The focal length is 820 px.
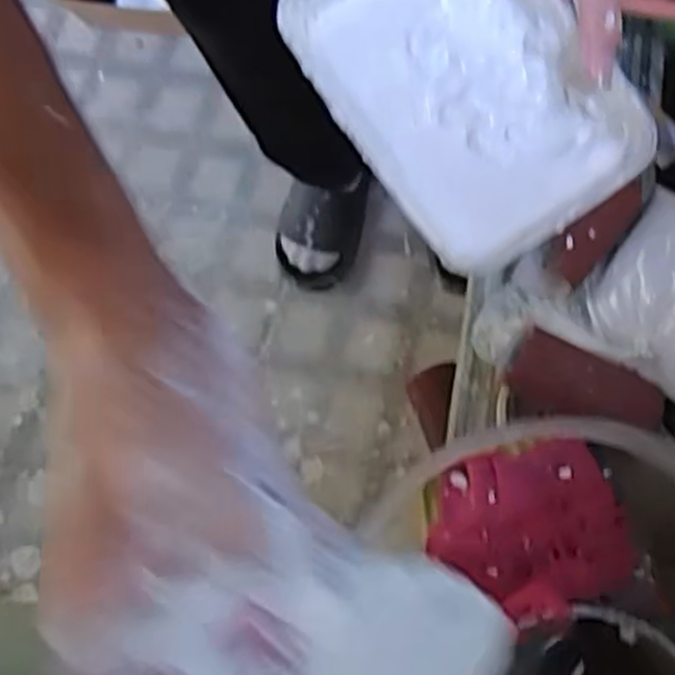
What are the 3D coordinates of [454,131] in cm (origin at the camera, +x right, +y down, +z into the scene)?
(5.8, -10.1, 38.8)

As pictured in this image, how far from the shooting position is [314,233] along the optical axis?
3.937 ft

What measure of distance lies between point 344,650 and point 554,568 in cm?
22.2

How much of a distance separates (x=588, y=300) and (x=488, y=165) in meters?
0.224

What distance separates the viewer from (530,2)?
36.7cm

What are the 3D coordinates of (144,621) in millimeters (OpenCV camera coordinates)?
(-45, 69, 241)

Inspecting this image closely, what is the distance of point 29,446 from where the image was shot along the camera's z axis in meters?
1.303

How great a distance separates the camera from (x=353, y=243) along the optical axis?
1226 millimetres

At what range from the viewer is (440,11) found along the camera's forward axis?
1.282 ft

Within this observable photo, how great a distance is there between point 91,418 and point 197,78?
1.198 m

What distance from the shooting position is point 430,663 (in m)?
0.269

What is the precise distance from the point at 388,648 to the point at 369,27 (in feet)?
0.915

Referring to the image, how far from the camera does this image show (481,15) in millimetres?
392

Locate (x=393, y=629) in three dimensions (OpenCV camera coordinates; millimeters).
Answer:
(20, 86, 268)

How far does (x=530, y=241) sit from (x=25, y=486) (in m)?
1.061

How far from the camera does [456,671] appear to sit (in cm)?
27.2

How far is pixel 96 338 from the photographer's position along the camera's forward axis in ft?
0.846
